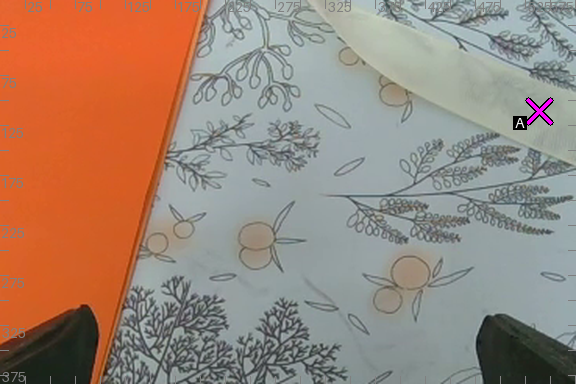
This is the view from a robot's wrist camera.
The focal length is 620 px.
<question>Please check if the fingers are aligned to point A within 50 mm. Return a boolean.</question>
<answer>False</answer>
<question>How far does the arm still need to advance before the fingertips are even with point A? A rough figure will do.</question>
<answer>~82 mm.</answer>
